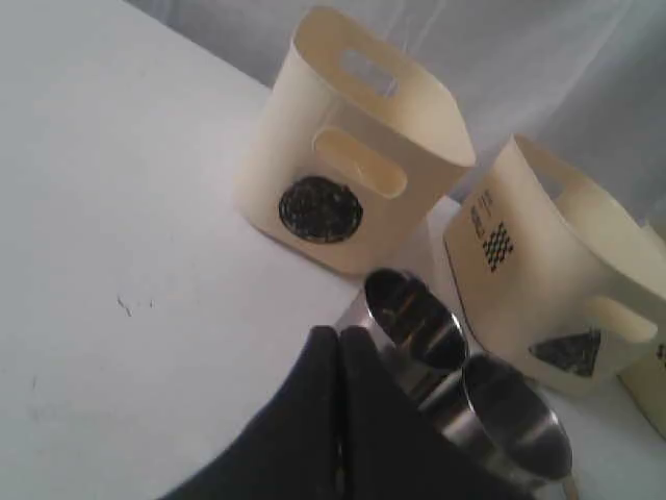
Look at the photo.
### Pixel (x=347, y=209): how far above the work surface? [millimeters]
Its height is 67 mm.

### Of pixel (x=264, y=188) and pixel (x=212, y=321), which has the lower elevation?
It's pixel (x=212, y=321).

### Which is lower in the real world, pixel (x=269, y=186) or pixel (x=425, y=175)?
Pixel (x=269, y=186) is lower.

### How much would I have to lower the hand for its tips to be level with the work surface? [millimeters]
I'd estimate 169 mm.

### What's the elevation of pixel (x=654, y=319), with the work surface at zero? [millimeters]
It's 123 mm up.

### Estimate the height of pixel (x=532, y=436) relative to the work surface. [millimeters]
Its height is 47 mm.

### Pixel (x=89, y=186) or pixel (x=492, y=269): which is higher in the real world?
It's pixel (x=492, y=269).

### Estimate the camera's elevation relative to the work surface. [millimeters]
It's 247 mm up.

